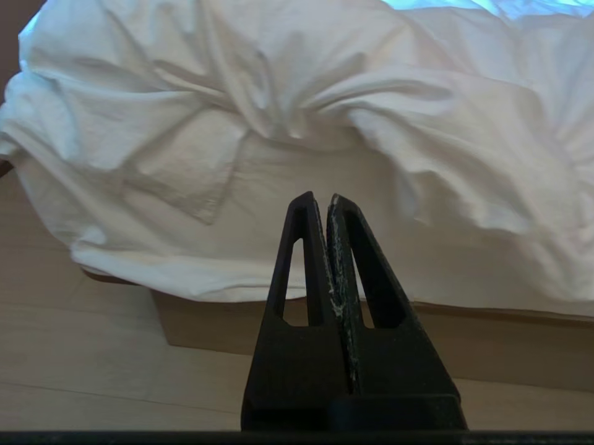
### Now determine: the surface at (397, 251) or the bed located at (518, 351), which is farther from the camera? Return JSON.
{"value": "bed located at (518, 351)"}

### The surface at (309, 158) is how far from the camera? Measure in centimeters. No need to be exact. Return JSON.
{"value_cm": 50}

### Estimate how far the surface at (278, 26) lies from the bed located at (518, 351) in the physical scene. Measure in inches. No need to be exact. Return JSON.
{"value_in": 26}

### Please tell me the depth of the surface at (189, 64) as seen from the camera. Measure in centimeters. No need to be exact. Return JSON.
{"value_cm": 46}

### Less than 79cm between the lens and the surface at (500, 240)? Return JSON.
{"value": true}

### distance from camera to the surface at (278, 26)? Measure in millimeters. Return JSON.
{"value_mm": 411}

